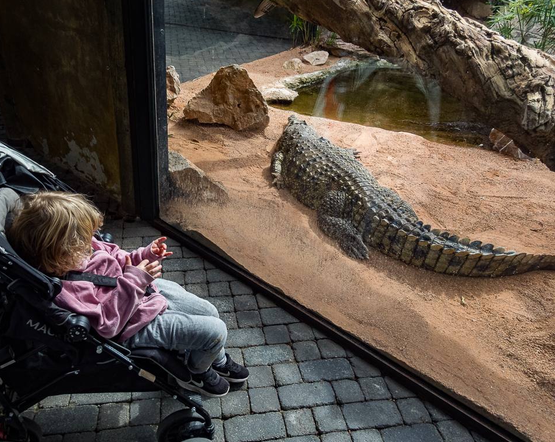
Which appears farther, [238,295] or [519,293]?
[238,295]

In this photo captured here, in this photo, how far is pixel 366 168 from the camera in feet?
10.7

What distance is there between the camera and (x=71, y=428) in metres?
2.09

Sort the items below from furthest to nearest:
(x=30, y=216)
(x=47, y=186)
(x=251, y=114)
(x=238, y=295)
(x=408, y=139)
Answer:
1. (x=251, y=114)
2. (x=238, y=295)
3. (x=408, y=139)
4. (x=47, y=186)
5. (x=30, y=216)

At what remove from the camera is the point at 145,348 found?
5.73 feet

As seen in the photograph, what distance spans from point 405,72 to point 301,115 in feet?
5.75

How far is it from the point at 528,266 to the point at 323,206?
63.9 inches

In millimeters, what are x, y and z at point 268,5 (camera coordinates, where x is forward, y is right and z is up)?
(2521, -58, 1373)

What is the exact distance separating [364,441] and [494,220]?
1.43 metres

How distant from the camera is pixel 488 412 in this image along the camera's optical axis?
2.27m

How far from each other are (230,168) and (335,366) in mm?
1972

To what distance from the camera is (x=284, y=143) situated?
13.8 feet

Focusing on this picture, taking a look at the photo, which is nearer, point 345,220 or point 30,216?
point 30,216

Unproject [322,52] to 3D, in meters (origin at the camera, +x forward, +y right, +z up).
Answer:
(2.47, 0.28, 1.06)

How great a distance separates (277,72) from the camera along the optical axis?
330 centimetres

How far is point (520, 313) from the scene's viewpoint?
2.19m

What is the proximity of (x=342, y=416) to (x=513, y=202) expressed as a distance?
1531 mm

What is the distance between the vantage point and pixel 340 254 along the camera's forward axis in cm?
293

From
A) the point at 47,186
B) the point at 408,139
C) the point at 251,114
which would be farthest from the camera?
the point at 251,114

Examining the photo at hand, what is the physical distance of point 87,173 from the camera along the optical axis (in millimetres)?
3774

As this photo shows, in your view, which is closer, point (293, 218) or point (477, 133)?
point (477, 133)

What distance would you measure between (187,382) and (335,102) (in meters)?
2.02

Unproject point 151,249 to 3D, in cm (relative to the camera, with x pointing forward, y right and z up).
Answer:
(196, -63, -14)
